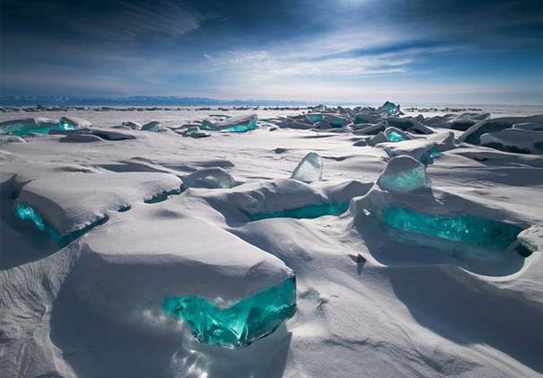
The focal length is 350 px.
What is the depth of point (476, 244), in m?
2.214
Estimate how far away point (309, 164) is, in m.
3.383
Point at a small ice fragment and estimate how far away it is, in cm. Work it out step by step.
Location: (403, 175)
Endpoints: (377, 180), (425, 173)
Size in pixels = √((425 - 377)² + (180 - 173)²) = 49 px
Real size ≈ 36.2 cm
Distance from the camera = focal length × real size / size in pixels = 350 × 36.2 / 49 = 258.6 cm
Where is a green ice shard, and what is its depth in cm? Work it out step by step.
Location: (454, 228)
Endpoints: (384, 215), (515, 237)
Size in pixels = √((515 - 384)² + (237 - 215)²) = 133 px
Real size ≈ 87.1 cm
Distance from the camera = focal length × real size / size in pixels = 350 × 87.1 / 133 = 229.2 cm
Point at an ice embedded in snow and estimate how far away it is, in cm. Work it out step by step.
Location: (90, 196)
Endpoints: (16, 203), (179, 181)
Size in pixels = √((179 - 16)² + (203 - 181)²) = 164 px
Real size ≈ 109.5 cm
Distance from the camera = focal length × real size / size in pixels = 350 × 109.5 / 164 = 233.7 cm
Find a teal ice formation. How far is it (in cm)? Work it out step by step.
Location: (236, 315)
Endpoints: (167, 313), (295, 308)
Size in pixels = √((295 - 167)² + (313 - 308)²) = 128 px
Real size ≈ 55.2 cm
Distance from the camera = focal length × real size / size in pixels = 350 × 55.2 / 128 = 150.9 cm
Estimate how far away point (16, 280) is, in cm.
172.0
